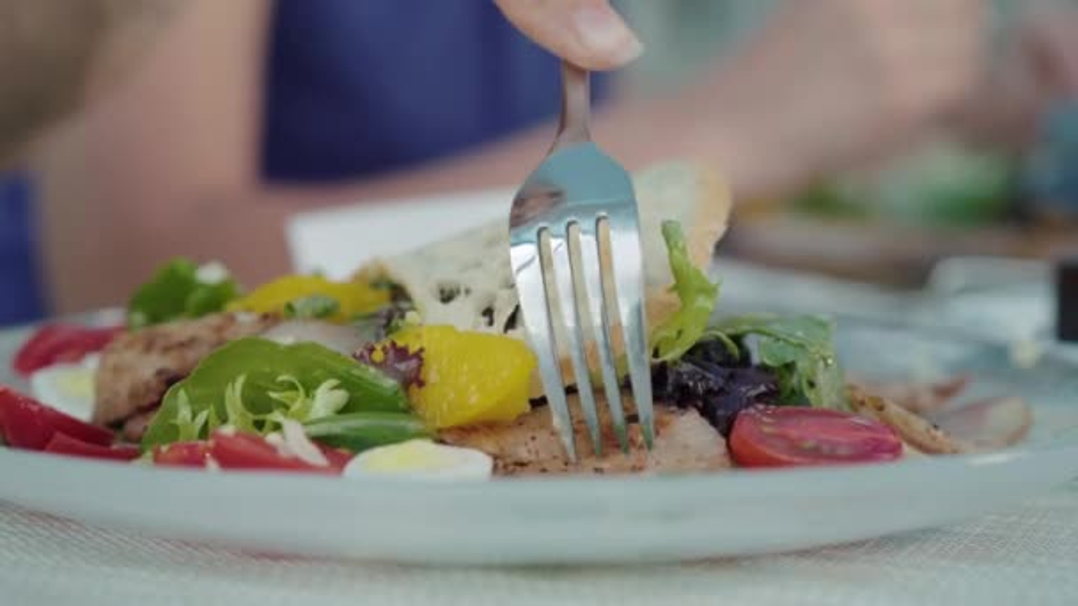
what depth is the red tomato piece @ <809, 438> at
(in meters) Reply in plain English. The range from the camera to the red tomato piece @ <809, 438> is 0.380 m.
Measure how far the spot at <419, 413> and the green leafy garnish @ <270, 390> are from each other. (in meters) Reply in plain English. The vector from the spot at <419, 413> to the green leafy garnish @ <270, 390> has a length of 0.031 m.
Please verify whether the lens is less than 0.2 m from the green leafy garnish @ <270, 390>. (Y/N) N
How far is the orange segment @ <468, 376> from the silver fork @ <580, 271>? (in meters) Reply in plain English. The vector from the orange segment @ <468, 376> to the silver fork @ <580, 271> has a length of 0.031 m.
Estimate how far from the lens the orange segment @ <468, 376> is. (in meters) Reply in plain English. The distance from the camera to the orange segment @ <468, 376> is 0.389 m.
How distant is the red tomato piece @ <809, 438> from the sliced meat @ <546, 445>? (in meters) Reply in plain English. Taking depth into account, the sliced meat @ <546, 445> and the red tomato piece @ <809, 438> are 0.050 m apart.
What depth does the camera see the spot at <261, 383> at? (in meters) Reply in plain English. The spot at <261, 383> is at a depth of 0.406 m.
